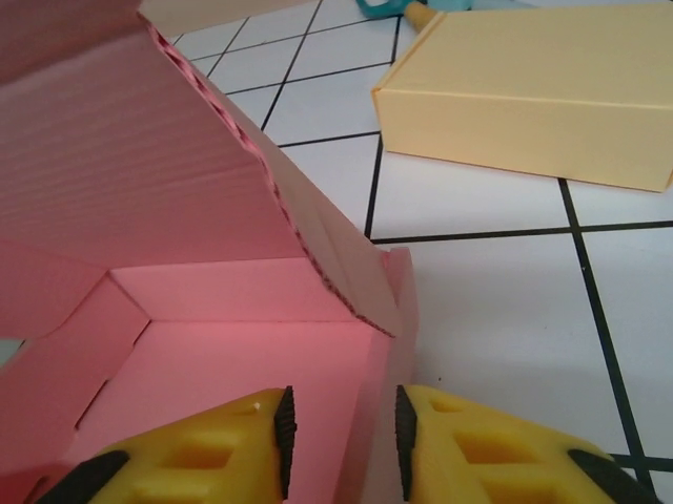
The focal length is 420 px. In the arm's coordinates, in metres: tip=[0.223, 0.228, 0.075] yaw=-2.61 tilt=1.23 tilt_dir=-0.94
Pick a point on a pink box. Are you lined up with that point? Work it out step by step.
Pink box: at (183, 277)
Going straight down, the gripper lands at: (368, 441)
Error right in the image ≈ -0.084 m
Error up in the image ≈ 0.084 m
Image right, in the arm's axes = (cos(yaw), sin(yaw)) = (cos(-2.61), sin(-2.61)) = (-0.862, -0.507)
Image up, in the arm's axes = (-sin(yaw), cos(yaw)) = (0.507, -0.862)
Move = error right × image right + error up × image up = -0.084 × (-0.862, -0.507) + 0.084 × (0.507, -0.862) = (0.115, -0.030) m
Target = tip + move = (0.223, 0.228) + (0.115, -0.030) = (0.338, 0.198) m
Distance to move = √(0.115² + (-0.030)²) = 0.119 m
Lined up (within 0.02 m)? 0.119 ≥ 0.02, so no
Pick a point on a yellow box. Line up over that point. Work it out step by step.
Yellow box: at (545, 91)
Going straight down, the gripper lands at: (368, 441)
Error right in the image ≈ 0.093 m
Error up in the image ≈ 0.151 m
Image right, in the arm's axes = (cos(yaw), sin(yaw)) = (cos(-2.61), sin(-2.61)) = (-0.862, -0.507)
Image up, in the arm's axes = (-sin(yaw), cos(yaw)) = (0.507, -0.862)
Move = error right × image right + error up × image up = 0.093 × (-0.862, -0.507) + 0.151 × (0.507, -0.862) = (-0.004, -0.177) m
Target = tip + move = (0.223, 0.228) + (-0.004, -0.177) = (0.219, 0.051) m
Distance to move = √((-0.004)² + (-0.177)²) = 0.177 m
Lined up to begin with (within 0.02 m)? 0.177 ≥ 0.02, so no
